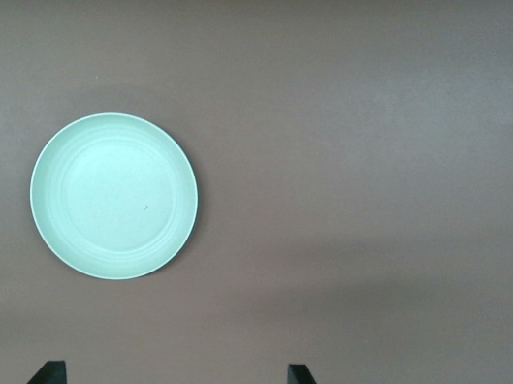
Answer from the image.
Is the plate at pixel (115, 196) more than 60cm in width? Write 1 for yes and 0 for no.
0
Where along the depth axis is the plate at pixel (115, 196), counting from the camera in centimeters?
52.9cm
